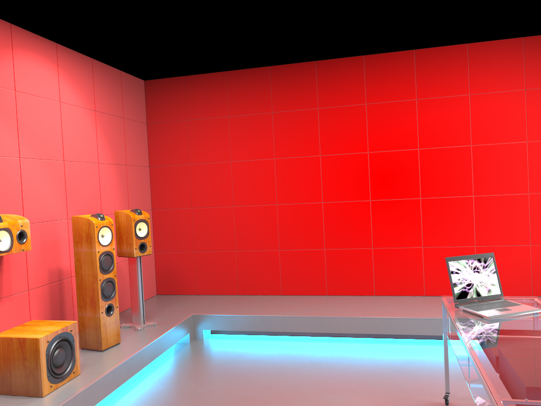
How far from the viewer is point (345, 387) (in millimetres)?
3309

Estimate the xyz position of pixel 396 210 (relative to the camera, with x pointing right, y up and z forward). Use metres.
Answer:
(1.30, -0.07, 4.82)

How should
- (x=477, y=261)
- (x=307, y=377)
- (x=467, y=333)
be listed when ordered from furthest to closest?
(x=307, y=377) > (x=477, y=261) > (x=467, y=333)

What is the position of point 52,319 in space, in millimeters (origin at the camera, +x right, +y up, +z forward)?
(-1757, -935, 3778)

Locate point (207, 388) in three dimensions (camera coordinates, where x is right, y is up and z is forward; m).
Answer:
(-0.46, -1.35, 3.41)

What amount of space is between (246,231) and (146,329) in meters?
1.58

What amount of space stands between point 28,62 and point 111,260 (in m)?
1.67

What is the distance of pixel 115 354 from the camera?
3486mm

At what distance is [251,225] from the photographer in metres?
5.19

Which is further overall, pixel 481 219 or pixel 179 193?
pixel 179 193

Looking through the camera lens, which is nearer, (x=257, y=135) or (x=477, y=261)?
(x=477, y=261)

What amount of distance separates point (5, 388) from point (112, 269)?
1095 millimetres

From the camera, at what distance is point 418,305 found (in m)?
4.43

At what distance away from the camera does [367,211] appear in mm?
4888

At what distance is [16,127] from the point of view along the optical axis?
3.49 meters

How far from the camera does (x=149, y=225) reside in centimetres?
421

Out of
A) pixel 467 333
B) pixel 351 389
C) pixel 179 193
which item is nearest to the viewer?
pixel 467 333

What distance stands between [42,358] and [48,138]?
6.02ft

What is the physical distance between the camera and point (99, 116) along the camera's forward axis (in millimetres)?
4521

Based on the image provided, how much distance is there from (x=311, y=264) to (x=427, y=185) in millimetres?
1450

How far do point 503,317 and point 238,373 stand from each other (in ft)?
6.70

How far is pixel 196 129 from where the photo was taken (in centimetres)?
530

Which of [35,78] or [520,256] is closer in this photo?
[35,78]
